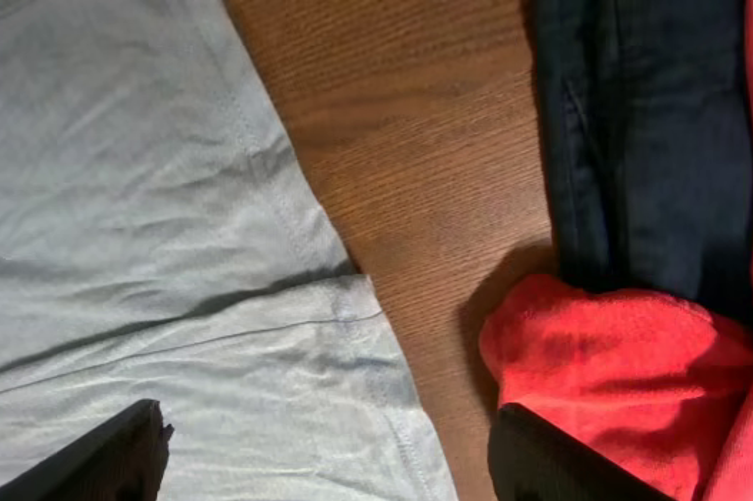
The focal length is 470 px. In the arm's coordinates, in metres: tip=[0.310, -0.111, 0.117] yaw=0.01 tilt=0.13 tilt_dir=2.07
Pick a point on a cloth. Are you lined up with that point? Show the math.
Cloth: pixel (643, 116)
Where the gripper would land: (345, 247)
Offset right in the image ≈ 0.107 m
Offset up in the image ≈ 0.061 m
Image right, in the arm's axes = (cos(yaw), sin(yaw)) = (cos(0.01), sin(0.01)) = (1.000, 0.010)
Image up, in the arm's axes = (-sin(yaw), cos(yaw)) = (-0.010, 1.000)
Move = offset right * image right + offset up * image up = 0.107 * (1.000, 0.010) + 0.061 * (-0.010, 1.000) = (0.106, 0.062) m
New position = tip + move = (0.310, -0.111) + (0.106, 0.062) = (0.416, -0.049) m
Distance to move = sqrt(0.106^2 + 0.062^2) = 0.123 m
Lined up (within 0.02 m)? 0.123 >= 0.02, so no
